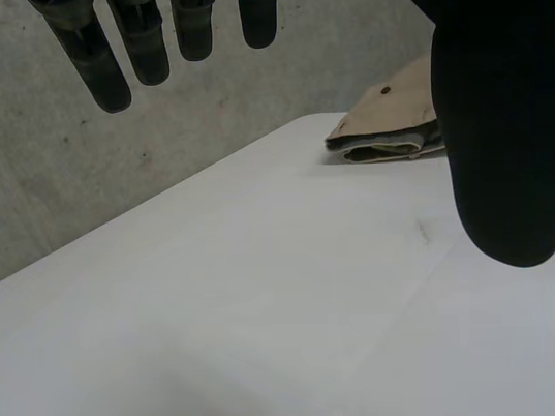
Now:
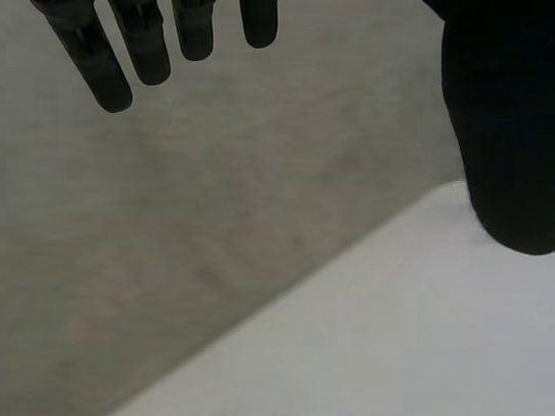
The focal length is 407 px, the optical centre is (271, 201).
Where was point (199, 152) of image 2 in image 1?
[25, 45]
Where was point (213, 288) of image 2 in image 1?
[41, 200]
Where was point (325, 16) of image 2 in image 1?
out of view
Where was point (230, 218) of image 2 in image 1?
[64, 126]
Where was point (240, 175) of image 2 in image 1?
[77, 78]
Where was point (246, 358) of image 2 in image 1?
[70, 271]
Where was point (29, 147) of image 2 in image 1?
out of view
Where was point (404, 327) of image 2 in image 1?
[225, 240]
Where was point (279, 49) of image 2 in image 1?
out of view
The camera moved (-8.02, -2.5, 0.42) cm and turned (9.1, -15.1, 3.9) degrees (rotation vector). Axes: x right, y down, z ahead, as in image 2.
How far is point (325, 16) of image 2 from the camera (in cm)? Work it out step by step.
In image 1: out of view, so can't triangulate
Depth by eye: about 82.2 cm
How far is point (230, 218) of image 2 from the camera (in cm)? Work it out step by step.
In image 1: (64, 126)
Lens distortion: small
With the camera's turn undone = (64, 126) rotated by (-9.1, 15.1, -3.9) degrees = (185, 205)
Disparity in x = 185 - 230 = -45 px
Pixels from centre = 185 - 271 = -86 px
Depth = (focal length * move right - pixels from centre * move ahead) / disparity = (407 * (-8.02) - (-86) * 0.42) / (-45) = (-3264.14 - (-36.12)) / (-45) = -3228.02 / (-45) = 71.7 cm
